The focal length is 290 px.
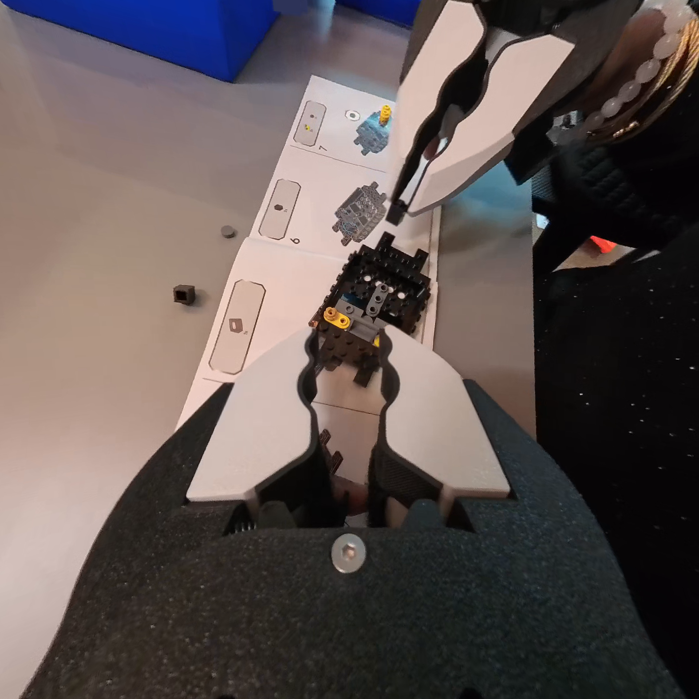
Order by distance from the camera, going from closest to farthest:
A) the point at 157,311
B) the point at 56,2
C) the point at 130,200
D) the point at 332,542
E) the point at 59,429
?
1. the point at 332,542
2. the point at 59,429
3. the point at 157,311
4. the point at 130,200
5. the point at 56,2

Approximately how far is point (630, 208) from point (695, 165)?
3.35 inches

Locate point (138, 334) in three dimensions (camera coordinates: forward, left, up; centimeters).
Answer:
(15.8, 11.4, 0.8)

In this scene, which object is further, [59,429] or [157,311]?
[157,311]

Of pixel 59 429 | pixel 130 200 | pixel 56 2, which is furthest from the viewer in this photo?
pixel 56 2

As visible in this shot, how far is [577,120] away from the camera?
0.675ft

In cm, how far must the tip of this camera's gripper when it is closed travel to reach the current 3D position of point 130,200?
17.0

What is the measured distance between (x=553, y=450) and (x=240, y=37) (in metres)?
0.377

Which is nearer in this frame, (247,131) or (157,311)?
(157,311)

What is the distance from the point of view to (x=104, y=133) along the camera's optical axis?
0.671 ft

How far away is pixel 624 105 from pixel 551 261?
10.12 inches

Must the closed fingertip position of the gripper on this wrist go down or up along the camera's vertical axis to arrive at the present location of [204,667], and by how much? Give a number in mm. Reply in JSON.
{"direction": "down", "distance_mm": 51}

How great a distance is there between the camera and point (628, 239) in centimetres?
32.8

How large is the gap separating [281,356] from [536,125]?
0.164 meters

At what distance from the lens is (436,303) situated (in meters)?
0.193

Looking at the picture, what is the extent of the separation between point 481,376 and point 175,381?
0.175m

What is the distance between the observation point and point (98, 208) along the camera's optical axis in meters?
0.182

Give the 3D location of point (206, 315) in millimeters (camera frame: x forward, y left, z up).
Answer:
(169, 82, 20)

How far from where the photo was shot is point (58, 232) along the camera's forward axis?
172 mm

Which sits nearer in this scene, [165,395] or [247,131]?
[165,395]

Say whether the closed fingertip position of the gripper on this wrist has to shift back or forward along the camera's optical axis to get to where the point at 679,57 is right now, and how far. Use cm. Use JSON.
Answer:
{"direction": "forward", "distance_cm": 2.2}

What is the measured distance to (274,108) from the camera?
24.3cm

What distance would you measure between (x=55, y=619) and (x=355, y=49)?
0.460 m

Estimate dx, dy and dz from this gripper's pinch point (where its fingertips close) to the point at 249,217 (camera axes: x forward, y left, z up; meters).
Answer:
(0.055, 0.068, 0.081)

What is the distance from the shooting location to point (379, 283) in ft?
0.617

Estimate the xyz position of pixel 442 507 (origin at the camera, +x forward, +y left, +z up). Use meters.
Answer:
(0.064, -0.020, -0.034)

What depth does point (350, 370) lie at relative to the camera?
6.67 inches
